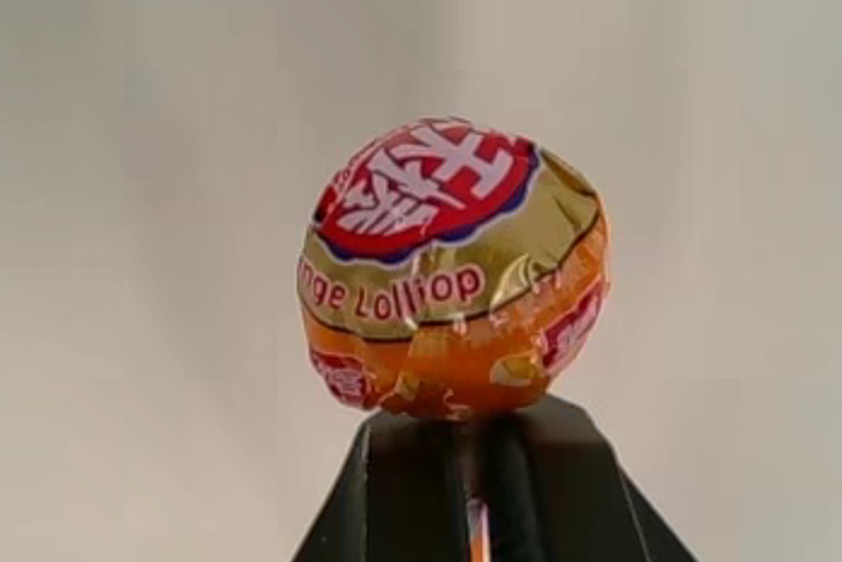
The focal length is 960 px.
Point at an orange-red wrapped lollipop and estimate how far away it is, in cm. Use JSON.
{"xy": [452, 273], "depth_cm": 7.9}
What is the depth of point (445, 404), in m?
0.082
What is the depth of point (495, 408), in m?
0.083
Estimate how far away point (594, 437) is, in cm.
8.1
